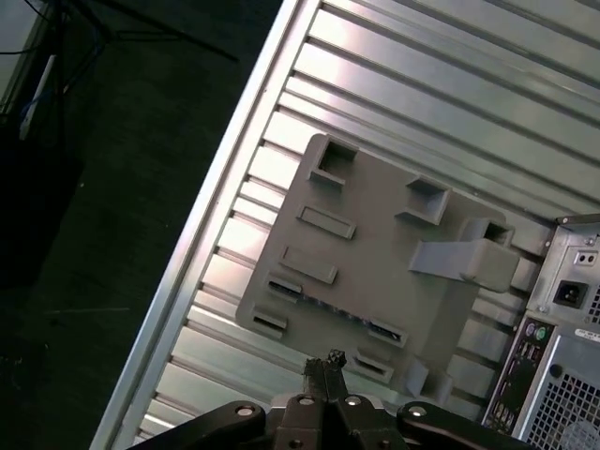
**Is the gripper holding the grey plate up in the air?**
No, it isn't.

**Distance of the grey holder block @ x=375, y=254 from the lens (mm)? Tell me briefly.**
From the viewpoint of this photo, the grey holder block @ x=375, y=254 is 373 mm away.

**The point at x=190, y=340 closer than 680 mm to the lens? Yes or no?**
Yes.

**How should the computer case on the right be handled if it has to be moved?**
Unplug any cables first, then support it firmly from below and avoid pulling on its ports.

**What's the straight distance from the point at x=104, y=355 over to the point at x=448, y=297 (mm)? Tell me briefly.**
distance from the point at x=104, y=355 to the point at x=448, y=297 is roughly 1172 mm

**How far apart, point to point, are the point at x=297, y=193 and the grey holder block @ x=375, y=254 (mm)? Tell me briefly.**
Going straight from the point at x=297, y=193 to the grey holder block @ x=375, y=254 covers 99 mm.

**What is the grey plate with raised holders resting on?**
A ridged metal surface

